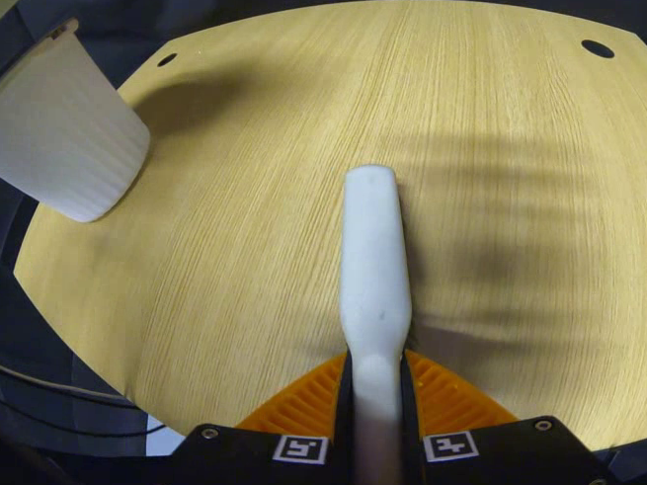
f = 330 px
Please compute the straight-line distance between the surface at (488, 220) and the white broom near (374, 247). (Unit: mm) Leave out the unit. 72
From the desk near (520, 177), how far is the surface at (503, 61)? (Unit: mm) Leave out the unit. 149
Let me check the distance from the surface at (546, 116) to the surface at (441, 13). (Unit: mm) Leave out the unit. 223
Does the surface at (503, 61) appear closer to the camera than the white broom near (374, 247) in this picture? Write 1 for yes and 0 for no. 0
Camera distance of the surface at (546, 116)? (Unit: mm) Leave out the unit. 174
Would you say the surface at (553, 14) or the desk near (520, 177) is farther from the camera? surface at (553, 14)
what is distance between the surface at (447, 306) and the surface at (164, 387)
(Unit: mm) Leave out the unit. 199
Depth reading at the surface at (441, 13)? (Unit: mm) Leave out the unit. 262
